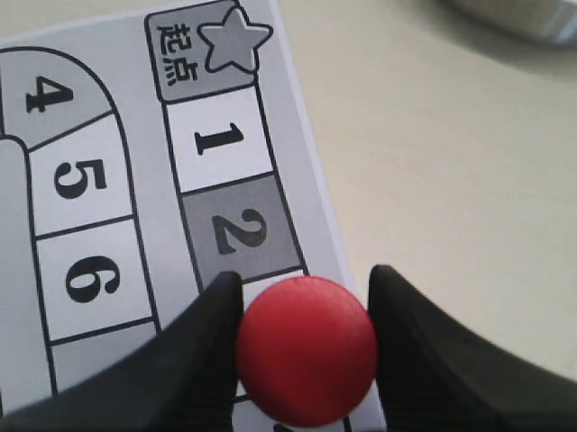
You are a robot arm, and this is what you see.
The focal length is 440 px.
Please estimate how far the surface at x=351, y=46 lies from the surface at x=363, y=159. (Unit: centimeters) Return JSON.
=> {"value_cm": 6.1}
Is the surface at x=233, y=292 or is the surface at x=221, y=30 the farther one from the camera? Return JSON.
=> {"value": "surface at x=221, y=30"}
Let me check the distance from the surface at x=24, y=321 to the surface at x=233, y=292. (Unit: centimeters) Return JSON.
=> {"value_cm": 13.5}
Relative to the camera, is the surface at x=351, y=46 farther off than the surface at x=24, y=321? Return JSON.
=> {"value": true}
Range to the surface at x=266, y=126 (centimeters)? Return JSON.
=> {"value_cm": 21.3}
